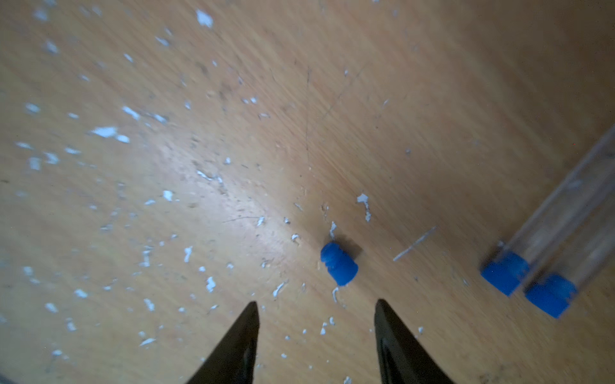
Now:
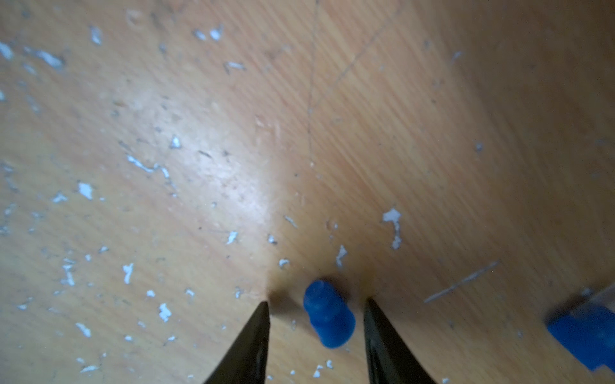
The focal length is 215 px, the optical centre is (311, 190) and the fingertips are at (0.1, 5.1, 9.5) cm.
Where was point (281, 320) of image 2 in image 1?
[294, 284]
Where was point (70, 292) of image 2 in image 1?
[144, 273]
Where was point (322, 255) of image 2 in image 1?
[320, 229]
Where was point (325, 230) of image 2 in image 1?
[321, 211]
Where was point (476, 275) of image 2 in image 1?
[424, 236]
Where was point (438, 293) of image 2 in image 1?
[401, 253]
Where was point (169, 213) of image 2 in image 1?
[220, 207]
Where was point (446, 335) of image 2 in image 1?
[414, 287]
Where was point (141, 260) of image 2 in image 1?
[198, 242]
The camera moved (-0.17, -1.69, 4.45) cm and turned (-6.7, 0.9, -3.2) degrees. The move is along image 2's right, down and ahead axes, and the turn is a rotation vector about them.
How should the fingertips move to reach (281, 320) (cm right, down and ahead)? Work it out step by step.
Match in image 1: (294, 284)
Lens distortion: small
Without the rotation = (294, 284) rotated by (6.7, -0.9, 3.2) degrees = (287, 254)
Disparity in y = 254 - 320 = -66 px
Pixels from centre = 254 - 190 = 64 px
Depth = (focal length * move down - pixels from centre * move ahead) / disparity = (215 * (-1.69) - 64 * 4.45) / (-66) = (-363.35 - 284.8) / (-66) = -648.15 / (-66) = 9.8 cm
Right of the camera: about -1.4 cm
Down from the camera: about 5.6 cm
From the fingertips = (right, down, depth) - fingertips = (-1.4, 5.6, 9.8) - (0.1, 5.1, 9.5) = (-1.5, 0.5, 0.3) cm
Between the fingers? yes
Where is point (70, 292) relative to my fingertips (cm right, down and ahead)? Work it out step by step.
Match in image 1: (144, 273)
Lens distortion: small
Without the rotation = (144, 273) rotated by (6.7, -0.9, 3.2) degrees = (141, 237)
Disparity in x = 141 - 70 = 71 px
Pixels from centre = 141 - 311 = -170 px
Depth = (focal length * move right - pixels from centre * move ahead) / disparity = (215 * (-0.17) - (-170) * 4.45) / 71 = (-36.55 - (-756.5)) / 71 = 719.95 / 71 = 10.1 cm
Right of the camera: about -11.3 cm
Down from the camera: about 4.5 cm
From the fingertips = (right, down, depth) - fingertips = (-11.3, 4.5, 10.1) - (0.1, 5.1, 9.5) = (-11.4, -0.6, 0.6) cm
Between the fingers? no
